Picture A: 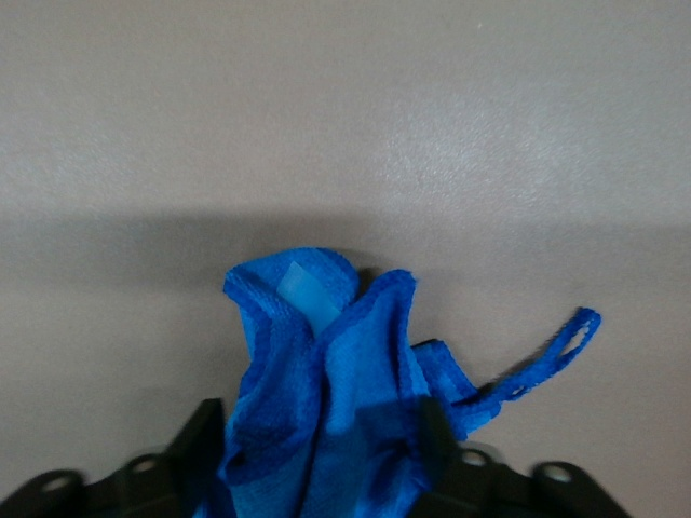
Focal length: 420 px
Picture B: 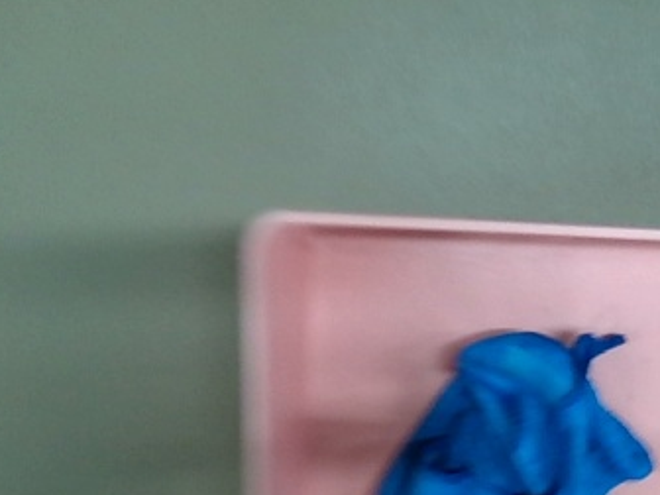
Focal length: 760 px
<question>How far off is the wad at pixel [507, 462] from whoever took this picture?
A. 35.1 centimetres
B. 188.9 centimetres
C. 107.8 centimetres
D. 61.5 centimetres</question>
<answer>A.</answer>
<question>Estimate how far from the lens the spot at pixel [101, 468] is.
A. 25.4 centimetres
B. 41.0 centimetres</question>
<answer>B.</answer>
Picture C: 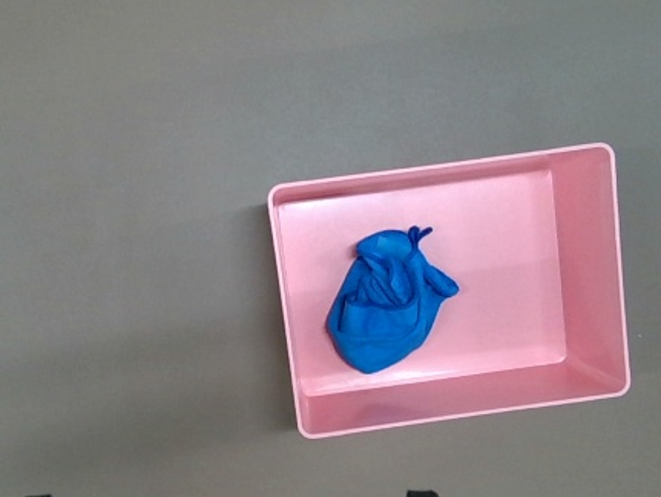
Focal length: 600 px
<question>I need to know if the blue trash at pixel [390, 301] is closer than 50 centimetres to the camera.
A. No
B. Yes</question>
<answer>A.</answer>
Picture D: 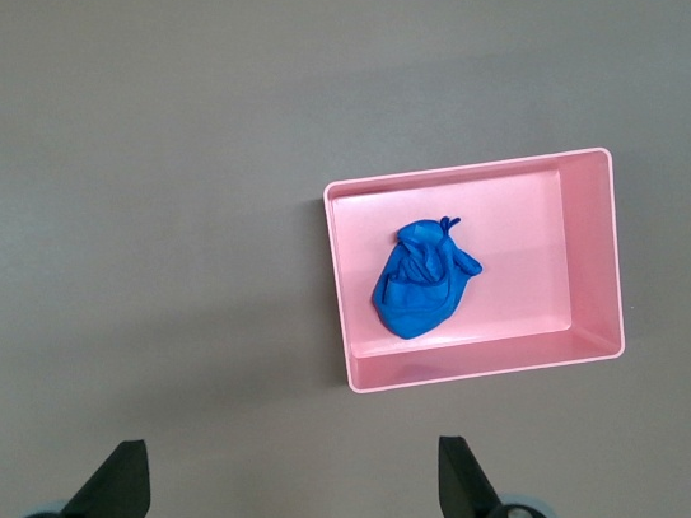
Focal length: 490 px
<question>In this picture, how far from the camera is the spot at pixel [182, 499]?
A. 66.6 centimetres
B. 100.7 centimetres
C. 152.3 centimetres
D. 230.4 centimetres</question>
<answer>A.</answer>
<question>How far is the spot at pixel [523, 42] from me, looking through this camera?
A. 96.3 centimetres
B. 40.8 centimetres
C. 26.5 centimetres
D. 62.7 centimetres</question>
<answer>D.</answer>
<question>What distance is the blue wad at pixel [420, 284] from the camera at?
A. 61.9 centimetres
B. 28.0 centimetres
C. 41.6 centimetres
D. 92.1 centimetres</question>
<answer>A.</answer>
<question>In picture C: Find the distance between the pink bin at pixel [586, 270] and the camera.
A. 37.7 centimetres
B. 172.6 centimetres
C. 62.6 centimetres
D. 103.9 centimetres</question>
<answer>C.</answer>
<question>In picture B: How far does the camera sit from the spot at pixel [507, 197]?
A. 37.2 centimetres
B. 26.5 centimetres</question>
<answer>A.</answer>
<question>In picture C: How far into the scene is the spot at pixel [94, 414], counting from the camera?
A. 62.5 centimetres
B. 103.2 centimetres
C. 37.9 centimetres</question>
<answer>A.</answer>
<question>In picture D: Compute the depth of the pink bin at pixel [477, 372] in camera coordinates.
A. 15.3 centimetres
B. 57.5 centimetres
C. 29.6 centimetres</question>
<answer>B.</answer>
